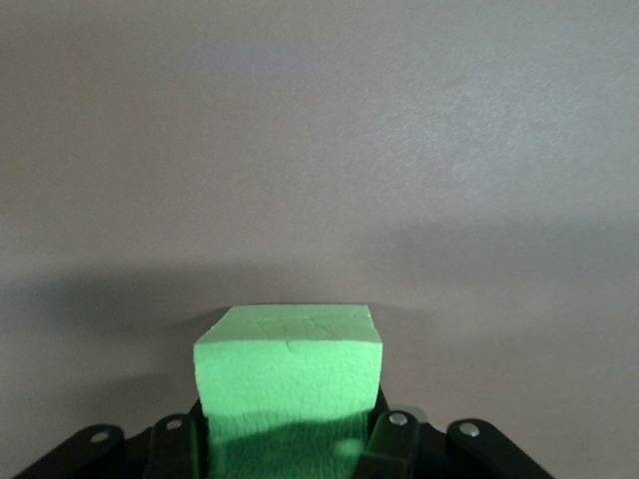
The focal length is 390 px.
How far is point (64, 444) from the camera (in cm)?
10.2
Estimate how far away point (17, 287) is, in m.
0.184
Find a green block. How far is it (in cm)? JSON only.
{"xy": [287, 374], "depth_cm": 11.6}
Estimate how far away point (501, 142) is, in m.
0.181
